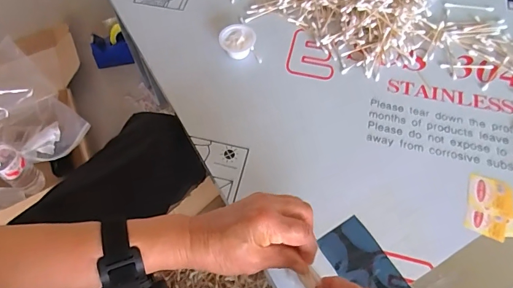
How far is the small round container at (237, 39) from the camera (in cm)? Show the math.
Edge pixels: (218, 39), (256, 39)
True size ≈ 5.8 cm
Size in the image = 256 - 218 = 38 px
Focal length ≈ 380 px
Distance from the camera = focal length · true size / size in the image = 380 · 5.8 / 38 = 58.0 cm
